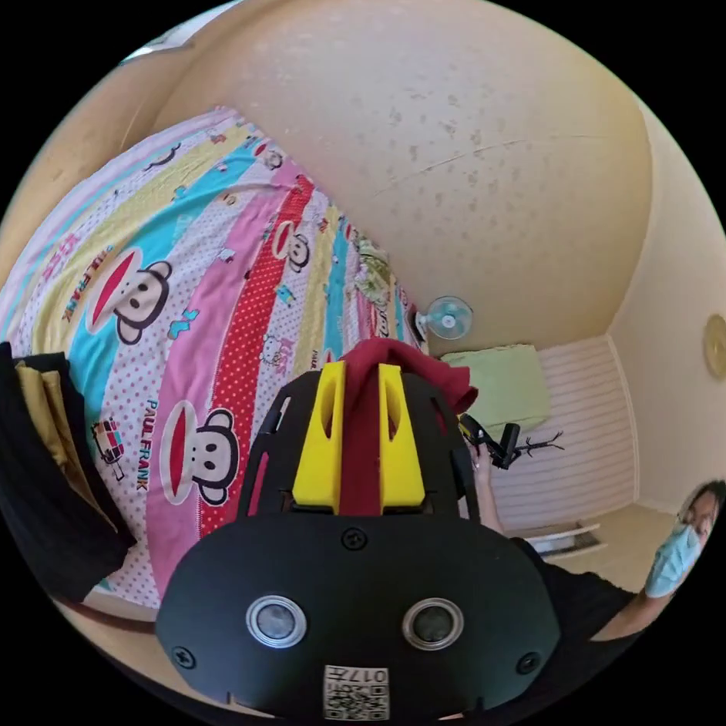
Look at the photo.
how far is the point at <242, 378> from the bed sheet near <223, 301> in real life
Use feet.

My estimate is 0.7 feet.

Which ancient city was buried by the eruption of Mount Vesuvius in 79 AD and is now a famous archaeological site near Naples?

The city was Pompeii.

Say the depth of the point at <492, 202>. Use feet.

The depth is 3.6 feet.

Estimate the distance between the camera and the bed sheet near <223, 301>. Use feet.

Close to 1.7 feet.

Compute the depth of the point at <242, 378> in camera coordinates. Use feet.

I'd say 1.8 feet.

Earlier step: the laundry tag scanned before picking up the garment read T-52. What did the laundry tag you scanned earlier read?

T-52

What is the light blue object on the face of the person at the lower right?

It is a face mask.

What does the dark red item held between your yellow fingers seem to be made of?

Fabric

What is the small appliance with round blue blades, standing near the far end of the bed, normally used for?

Blowing air to cool people

